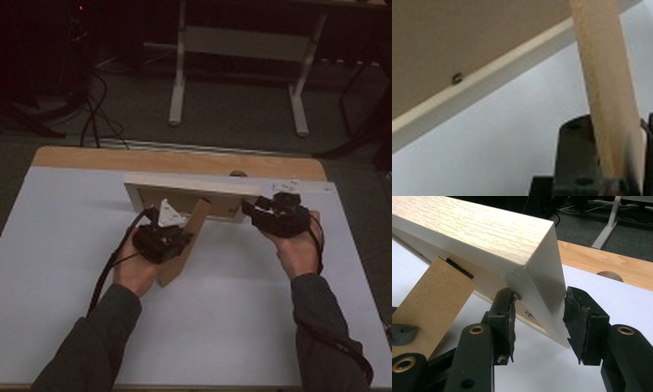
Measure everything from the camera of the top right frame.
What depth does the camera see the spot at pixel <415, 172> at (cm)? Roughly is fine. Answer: Its depth is about 20 cm.
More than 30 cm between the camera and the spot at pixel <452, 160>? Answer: no
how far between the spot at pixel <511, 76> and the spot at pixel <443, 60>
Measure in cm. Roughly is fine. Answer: It comes to 5 cm.
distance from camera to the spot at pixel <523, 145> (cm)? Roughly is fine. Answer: 20 cm, roughly.
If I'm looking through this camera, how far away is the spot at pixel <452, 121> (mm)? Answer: It's 216 mm away.
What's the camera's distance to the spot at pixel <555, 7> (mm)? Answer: Estimated at 209 mm.
